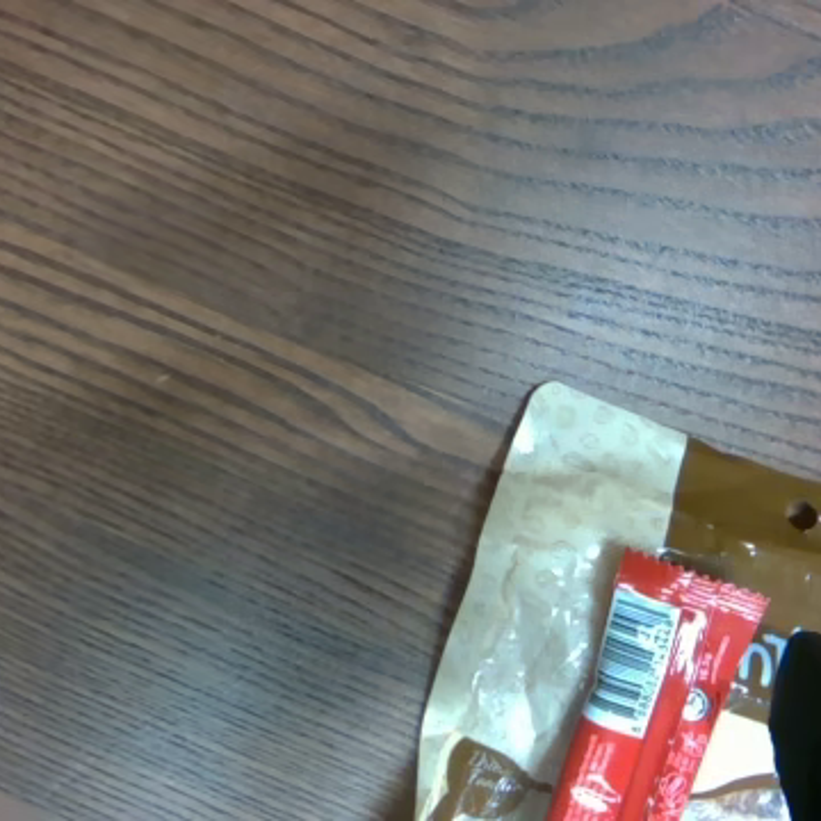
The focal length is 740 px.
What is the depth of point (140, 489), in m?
0.209
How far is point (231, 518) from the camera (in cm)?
20.8
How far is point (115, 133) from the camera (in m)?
0.198
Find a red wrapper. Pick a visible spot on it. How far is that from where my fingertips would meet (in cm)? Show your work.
Where the fingertips would meet: pixel (366, 674), depth ≈ 9.5 cm
Red wrapper: pixel (685, 616), depth ≈ 17.2 cm
Ahead = object depth - fingertip depth = 17.2 - 9.5 = 7.7 cm
Right of the fingertips ≈ 7.4 cm
Down from the fingertips ≈ 1.4 cm
Straight-line distance = sqrt(ahead^2 + right^2 + down^2) = sqrt(7.7^2 + 7.4^2 + 1.4^2) = 10.8 cm
